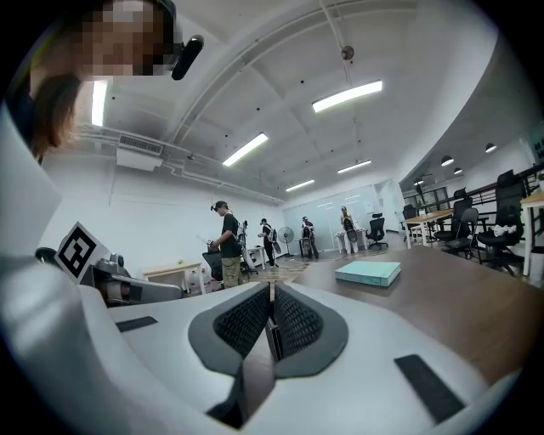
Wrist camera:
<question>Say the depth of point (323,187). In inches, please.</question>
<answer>208.2</answer>
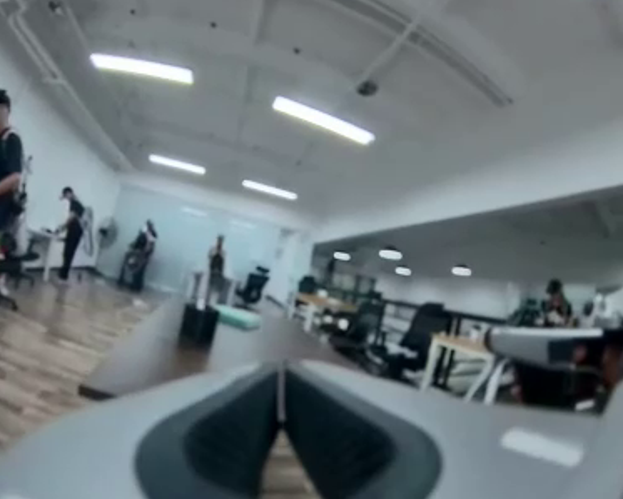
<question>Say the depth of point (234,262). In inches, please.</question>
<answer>213.6</answer>
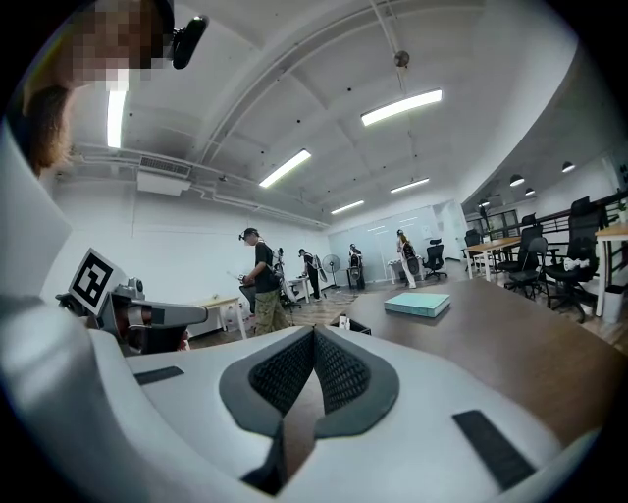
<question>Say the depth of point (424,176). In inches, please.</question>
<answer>164.9</answer>
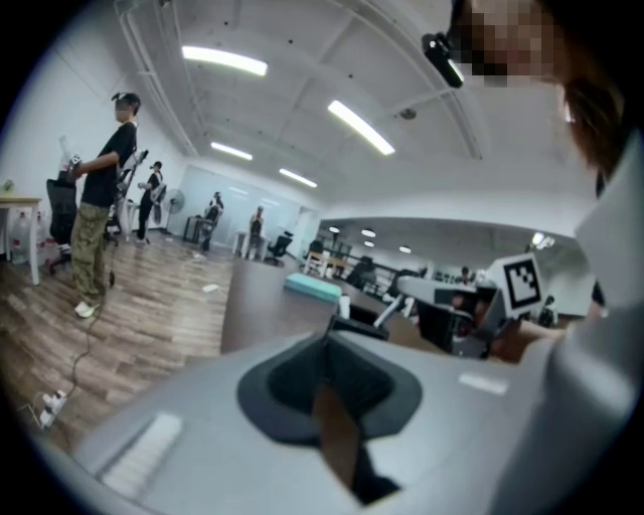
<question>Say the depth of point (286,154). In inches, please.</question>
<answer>166.2</answer>
